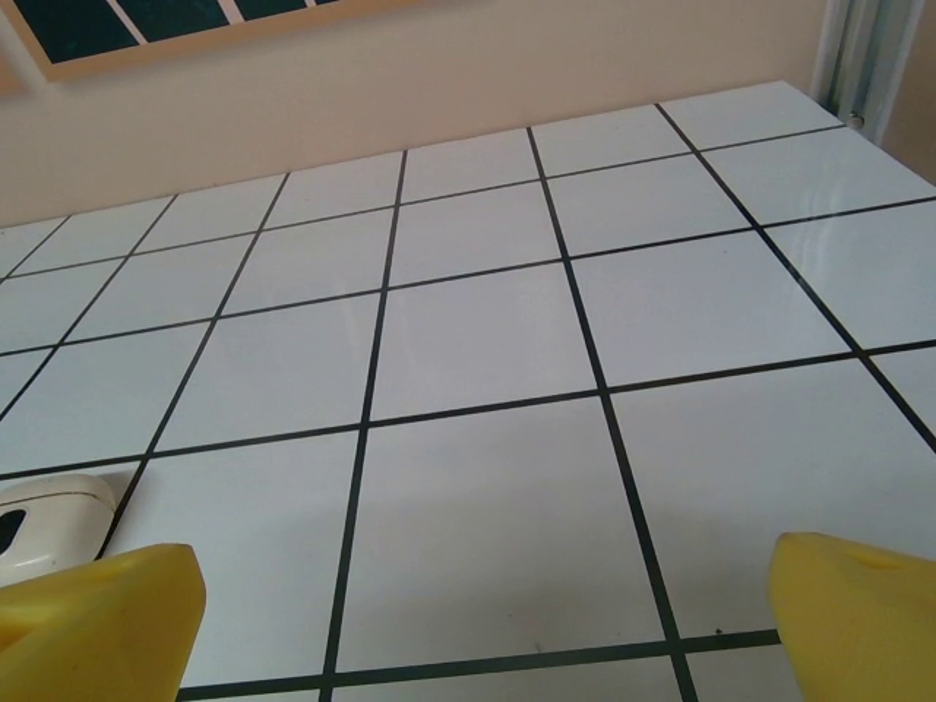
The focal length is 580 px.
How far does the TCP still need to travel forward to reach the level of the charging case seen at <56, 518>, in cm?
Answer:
Approx. 8.9 cm.
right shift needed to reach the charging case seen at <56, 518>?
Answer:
No.
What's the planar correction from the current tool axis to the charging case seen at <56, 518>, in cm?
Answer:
Left by 15.0 cm, down by 7.1 cm.
